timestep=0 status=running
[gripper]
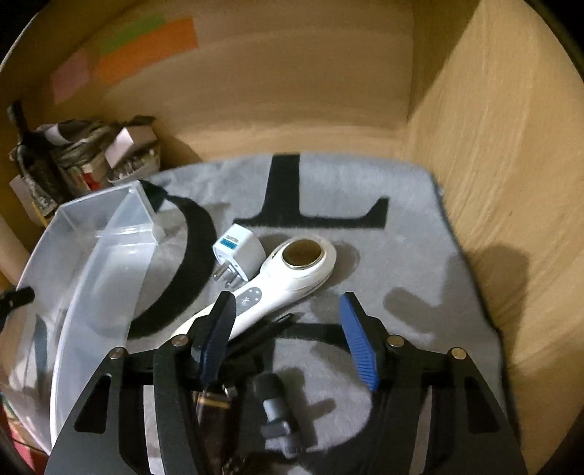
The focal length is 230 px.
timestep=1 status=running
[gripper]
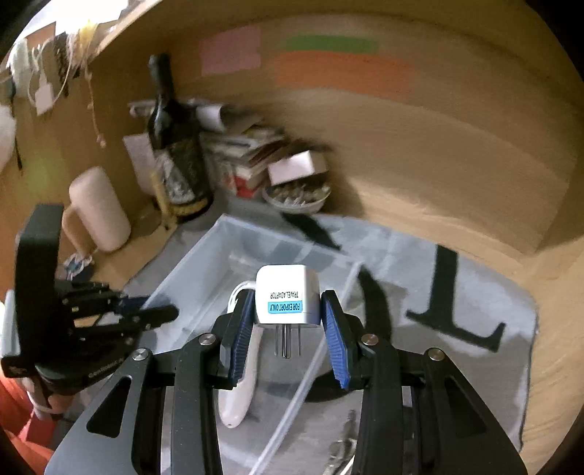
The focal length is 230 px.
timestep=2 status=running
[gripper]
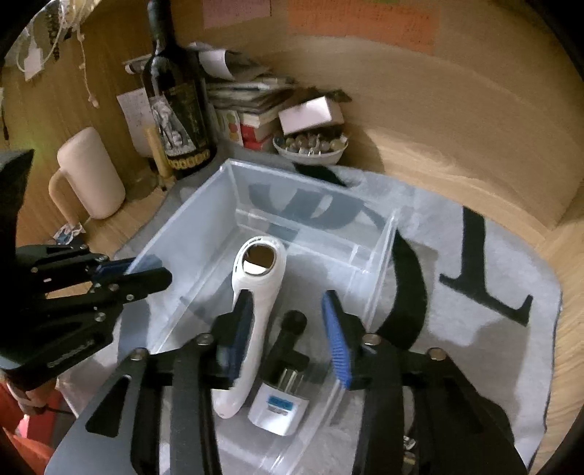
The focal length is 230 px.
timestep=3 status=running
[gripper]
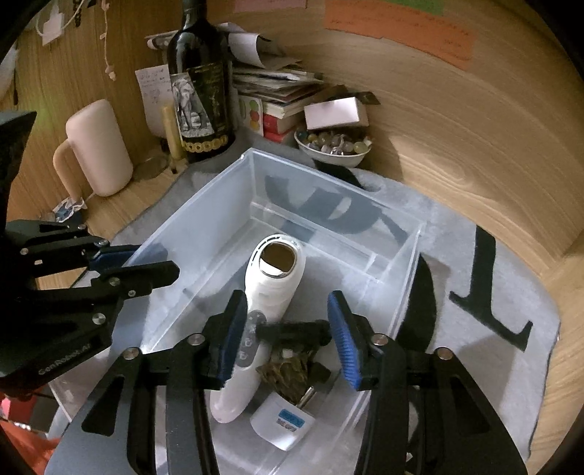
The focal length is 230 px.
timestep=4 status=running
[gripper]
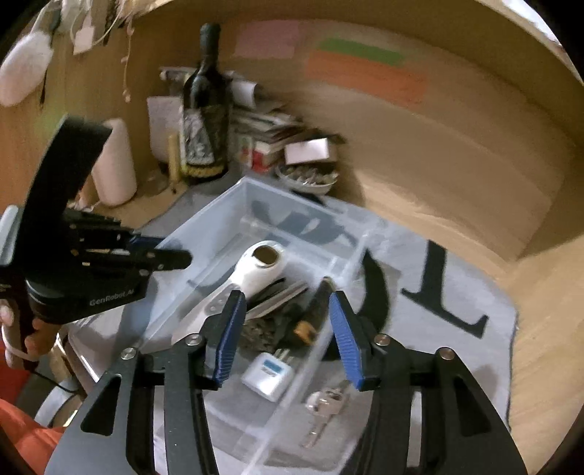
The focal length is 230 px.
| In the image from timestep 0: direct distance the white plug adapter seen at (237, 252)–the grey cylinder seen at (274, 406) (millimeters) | 114 |
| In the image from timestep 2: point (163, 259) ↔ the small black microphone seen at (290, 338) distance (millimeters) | 118 |
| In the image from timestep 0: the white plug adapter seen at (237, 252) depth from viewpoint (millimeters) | 172 |
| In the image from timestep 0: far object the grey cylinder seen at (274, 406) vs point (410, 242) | point (410, 242) |
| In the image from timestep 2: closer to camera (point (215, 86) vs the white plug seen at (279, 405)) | white plug seen at (279, 405) |
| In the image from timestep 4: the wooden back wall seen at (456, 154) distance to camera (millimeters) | 269 |
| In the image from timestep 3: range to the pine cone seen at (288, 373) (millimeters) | 116 |
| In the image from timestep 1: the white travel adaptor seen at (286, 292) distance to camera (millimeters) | 105 |
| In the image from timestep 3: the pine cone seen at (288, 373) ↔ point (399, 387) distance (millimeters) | 80 |
